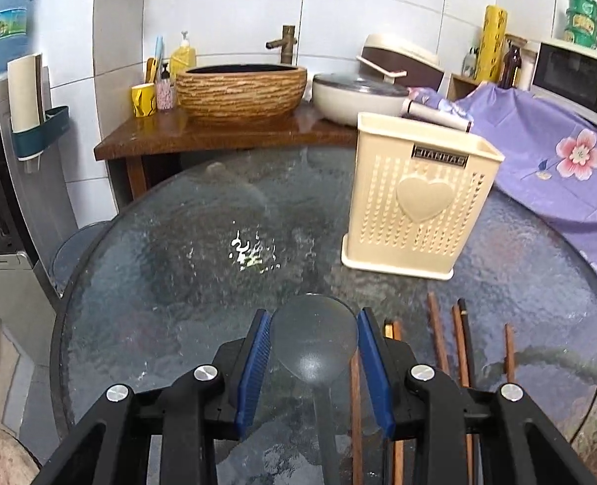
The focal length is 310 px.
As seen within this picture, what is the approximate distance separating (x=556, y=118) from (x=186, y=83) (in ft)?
3.56

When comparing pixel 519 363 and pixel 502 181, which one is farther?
pixel 502 181

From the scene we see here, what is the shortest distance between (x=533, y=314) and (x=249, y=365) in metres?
0.35

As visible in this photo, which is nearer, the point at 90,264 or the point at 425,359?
the point at 425,359

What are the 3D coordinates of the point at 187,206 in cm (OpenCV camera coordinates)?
(-16.4, -5.2, 42.4)

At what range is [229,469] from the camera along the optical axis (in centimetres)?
16.1

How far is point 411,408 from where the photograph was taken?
0.215 ft

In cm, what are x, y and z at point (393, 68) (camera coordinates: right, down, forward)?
(30.5, -57.2, 84.2)

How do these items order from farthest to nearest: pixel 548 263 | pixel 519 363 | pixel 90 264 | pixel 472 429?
pixel 548 263 → pixel 90 264 → pixel 519 363 → pixel 472 429

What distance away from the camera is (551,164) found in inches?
24.69

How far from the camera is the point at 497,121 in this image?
81.2 centimetres

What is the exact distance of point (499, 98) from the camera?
827 millimetres

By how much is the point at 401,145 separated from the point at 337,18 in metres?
1.01

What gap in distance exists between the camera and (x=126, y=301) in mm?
274

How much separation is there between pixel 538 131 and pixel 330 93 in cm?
66.9

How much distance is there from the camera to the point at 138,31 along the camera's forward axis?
0.78m

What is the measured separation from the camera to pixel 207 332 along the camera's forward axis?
257 millimetres
